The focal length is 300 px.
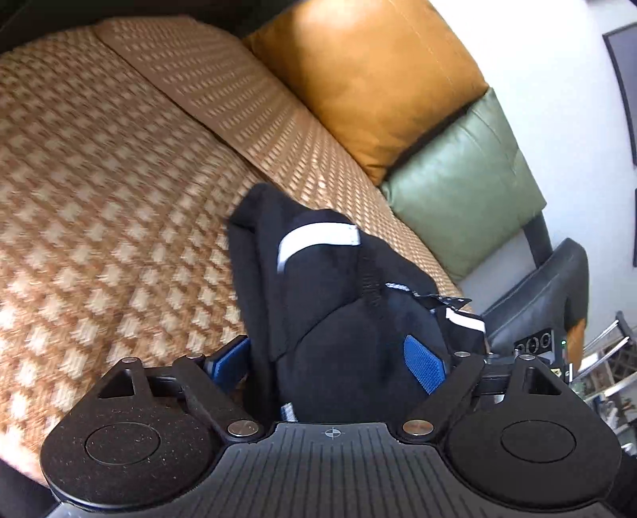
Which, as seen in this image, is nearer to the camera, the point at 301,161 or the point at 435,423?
the point at 435,423

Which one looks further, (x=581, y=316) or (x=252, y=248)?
(x=581, y=316)

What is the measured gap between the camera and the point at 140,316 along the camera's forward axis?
0.107 m

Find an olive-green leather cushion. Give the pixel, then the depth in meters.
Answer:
(466,191), 0.647 meters

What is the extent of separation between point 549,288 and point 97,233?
120.1cm

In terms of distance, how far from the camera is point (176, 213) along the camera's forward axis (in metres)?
0.148

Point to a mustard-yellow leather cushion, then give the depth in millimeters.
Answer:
(370, 76), 474 millimeters

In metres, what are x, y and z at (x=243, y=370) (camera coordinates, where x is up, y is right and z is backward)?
(-0.044, -0.037, -0.122)

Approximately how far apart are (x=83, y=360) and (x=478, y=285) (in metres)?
1.128

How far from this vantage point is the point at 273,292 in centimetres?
15.4

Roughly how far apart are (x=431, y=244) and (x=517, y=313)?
1.657 ft

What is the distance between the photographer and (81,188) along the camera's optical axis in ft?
0.321

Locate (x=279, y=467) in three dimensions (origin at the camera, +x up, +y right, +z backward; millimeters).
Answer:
(-38, -9, -48)

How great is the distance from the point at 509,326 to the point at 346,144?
833 mm

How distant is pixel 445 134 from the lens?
620mm

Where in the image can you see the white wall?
[557, 60]

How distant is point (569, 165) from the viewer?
763mm

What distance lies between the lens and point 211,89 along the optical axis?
0.232 m

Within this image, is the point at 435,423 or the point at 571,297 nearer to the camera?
the point at 435,423

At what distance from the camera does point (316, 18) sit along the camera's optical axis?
16.05 inches
